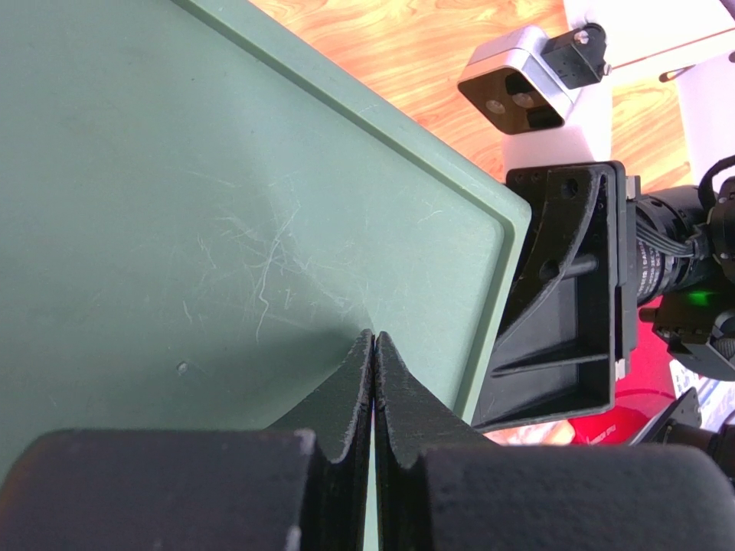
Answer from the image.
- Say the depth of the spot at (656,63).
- about 506 millimeters
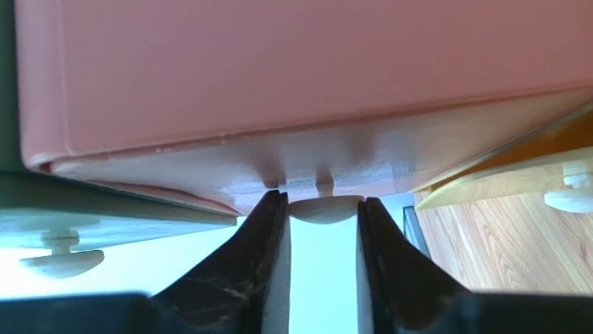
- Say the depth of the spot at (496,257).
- about 363 millimeters
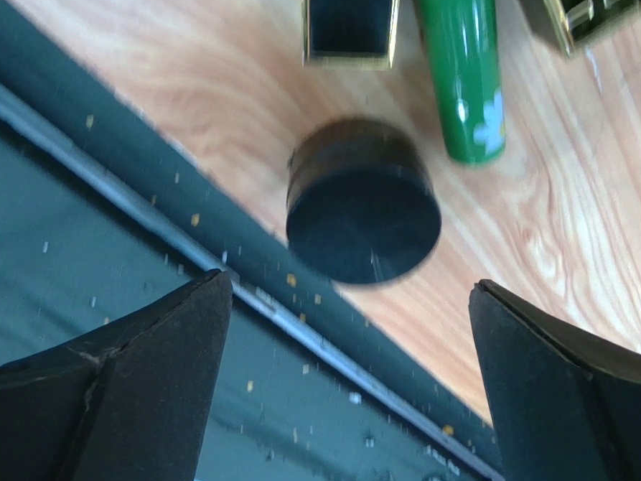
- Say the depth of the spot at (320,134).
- about 143 millimeters
